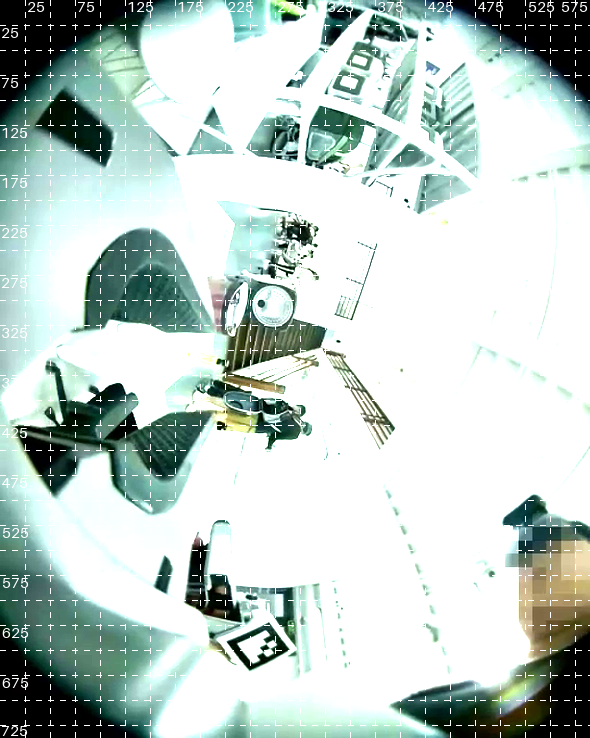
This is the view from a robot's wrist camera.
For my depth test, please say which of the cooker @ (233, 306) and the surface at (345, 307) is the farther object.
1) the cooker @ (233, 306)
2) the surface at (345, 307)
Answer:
2) the surface at (345, 307)
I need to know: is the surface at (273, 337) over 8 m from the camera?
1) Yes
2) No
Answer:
2) No
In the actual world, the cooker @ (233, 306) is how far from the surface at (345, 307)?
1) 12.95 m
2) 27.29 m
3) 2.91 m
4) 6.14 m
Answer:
4) 6.14 m
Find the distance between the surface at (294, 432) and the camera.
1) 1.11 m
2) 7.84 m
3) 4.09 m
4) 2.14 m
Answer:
4) 2.14 m
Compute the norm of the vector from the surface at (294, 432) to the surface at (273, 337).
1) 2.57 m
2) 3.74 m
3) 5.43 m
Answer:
1) 2.57 m
